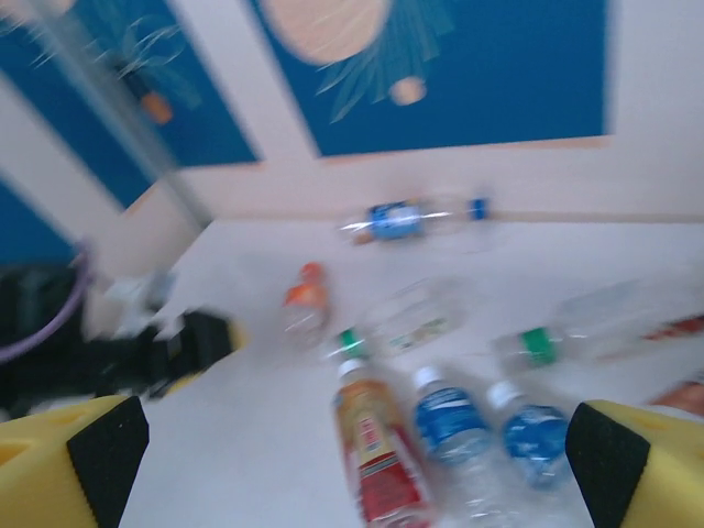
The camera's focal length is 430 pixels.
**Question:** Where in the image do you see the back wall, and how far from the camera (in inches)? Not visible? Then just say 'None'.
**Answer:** <462, 67>, 19.9 inches

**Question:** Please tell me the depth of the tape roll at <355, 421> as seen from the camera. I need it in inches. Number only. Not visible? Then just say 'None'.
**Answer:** None

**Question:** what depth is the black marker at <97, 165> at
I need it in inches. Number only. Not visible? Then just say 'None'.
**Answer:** None

